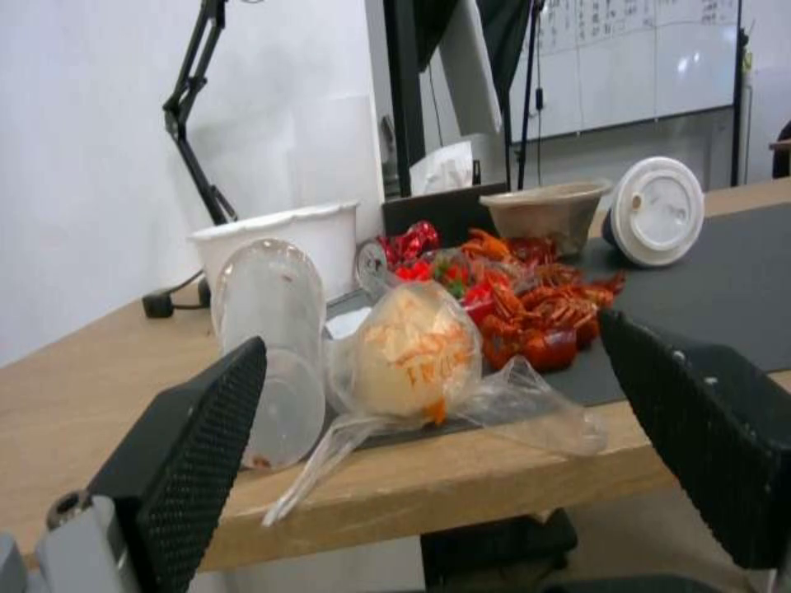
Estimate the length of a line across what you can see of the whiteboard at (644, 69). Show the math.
Physical size ~ 129.3 cm
Edge pixels: (533, 69), (734, 69)
Apparent size = 734 - 533 = 201 px
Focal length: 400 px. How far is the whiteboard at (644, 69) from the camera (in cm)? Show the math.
Depth = focal length * physical size / apparent size = 400 * 129.3 / 201 = 257.3 cm
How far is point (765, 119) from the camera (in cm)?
255.8
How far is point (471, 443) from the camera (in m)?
0.223
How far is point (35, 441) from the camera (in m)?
0.307
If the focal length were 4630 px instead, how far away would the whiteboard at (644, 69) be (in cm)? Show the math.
Depth = focal length * physical size / apparent size = 4630 * 129.3 / 201 = 2978.4 cm
